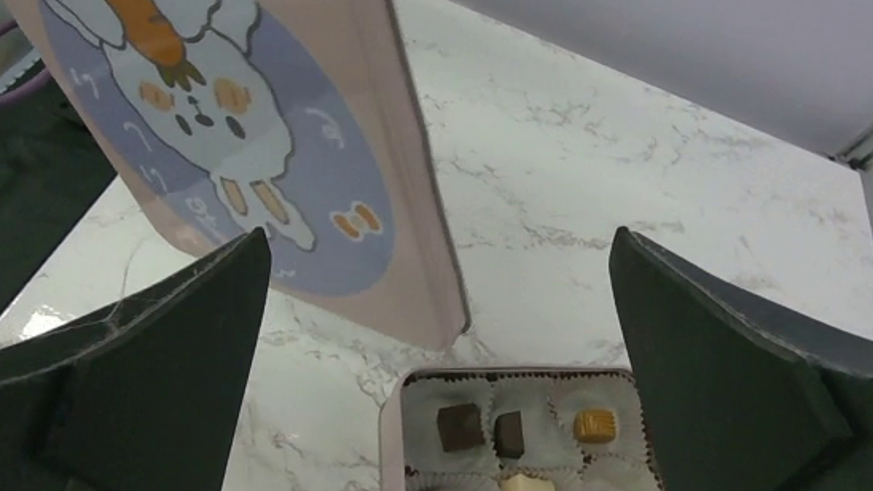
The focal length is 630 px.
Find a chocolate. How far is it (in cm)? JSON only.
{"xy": [458, 421], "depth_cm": 41.2}
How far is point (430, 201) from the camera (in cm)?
19.3
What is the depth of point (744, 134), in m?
0.721
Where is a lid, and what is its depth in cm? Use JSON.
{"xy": [203, 3], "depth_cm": 17.5}
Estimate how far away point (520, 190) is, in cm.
58.0
